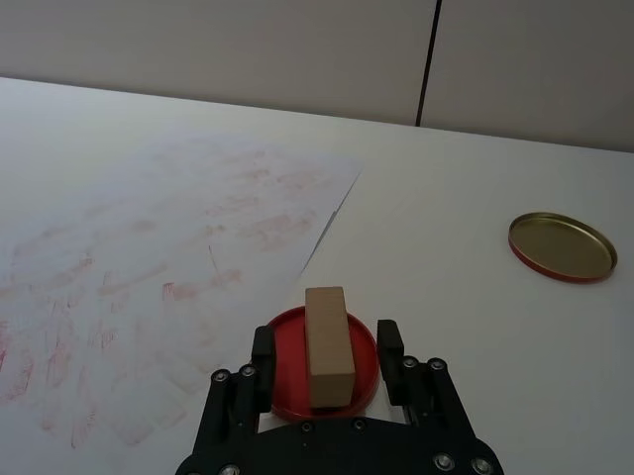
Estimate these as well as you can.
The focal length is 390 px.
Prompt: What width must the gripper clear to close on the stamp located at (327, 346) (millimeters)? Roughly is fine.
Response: 19 millimetres

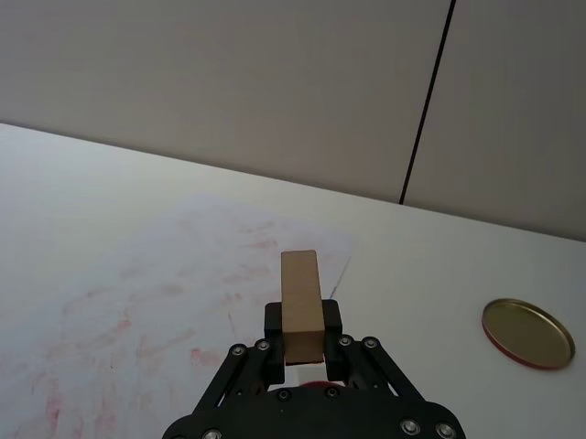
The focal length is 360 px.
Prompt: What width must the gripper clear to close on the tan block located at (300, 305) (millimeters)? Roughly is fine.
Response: 19 millimetres

